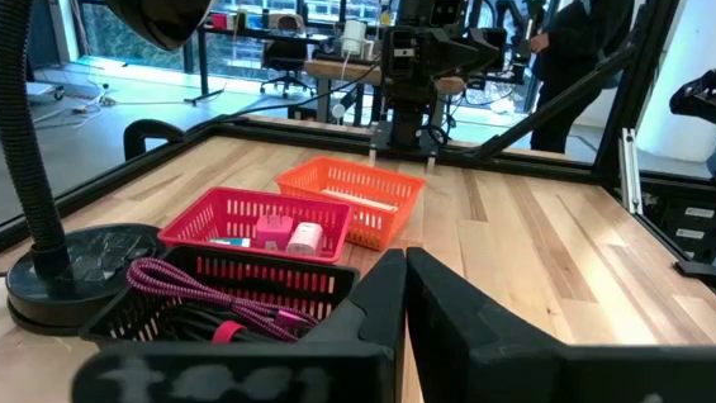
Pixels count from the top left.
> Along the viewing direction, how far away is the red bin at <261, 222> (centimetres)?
41.6 centimetres.
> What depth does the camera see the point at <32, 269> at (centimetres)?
33.3 centimetres.
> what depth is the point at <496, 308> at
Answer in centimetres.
7.1 centimetres.
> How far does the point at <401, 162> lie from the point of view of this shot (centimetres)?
74.3 centimetres.
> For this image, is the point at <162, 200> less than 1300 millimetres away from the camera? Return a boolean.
True
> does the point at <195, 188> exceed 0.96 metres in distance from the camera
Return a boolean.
False
